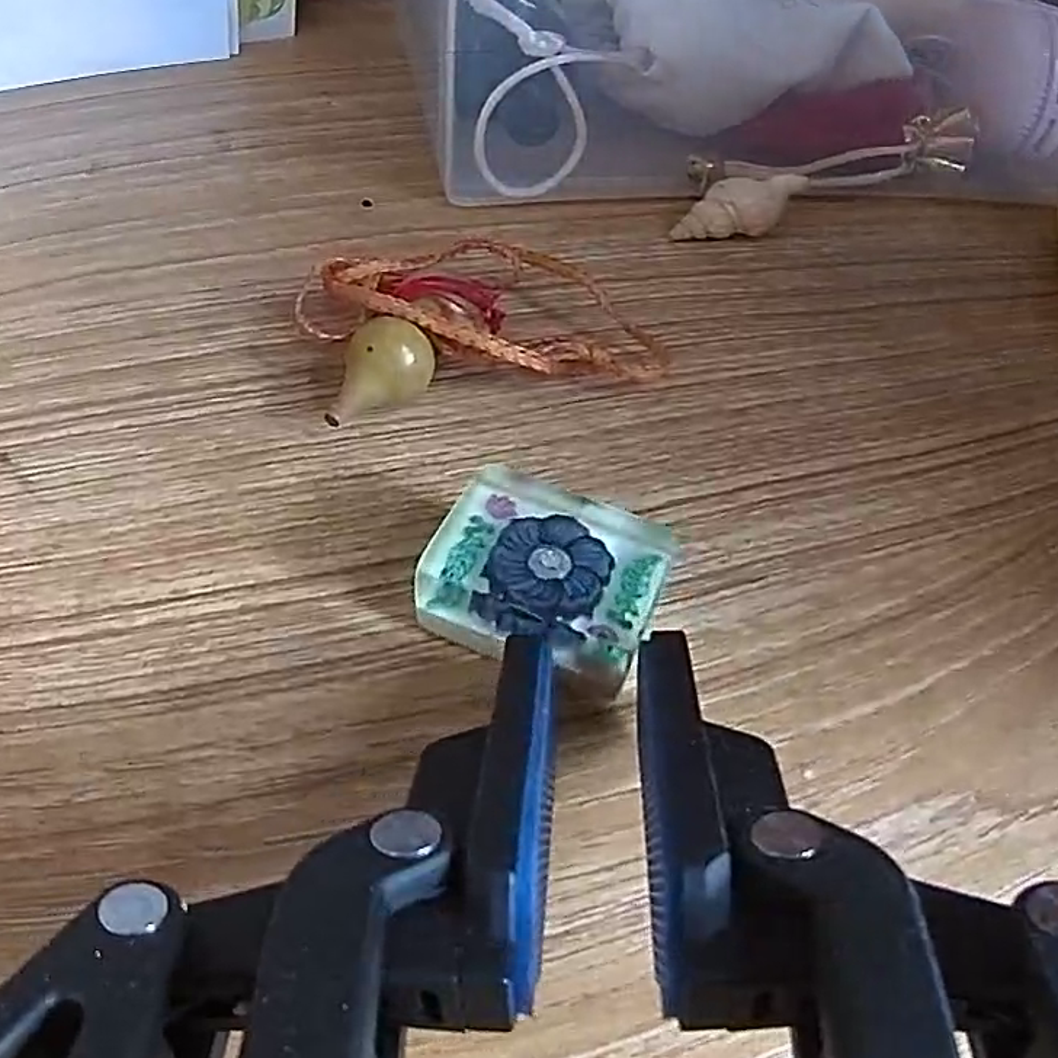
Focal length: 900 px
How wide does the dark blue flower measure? Looks like 1.7 cm.
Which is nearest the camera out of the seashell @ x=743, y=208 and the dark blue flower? That would be the dark blue flower.
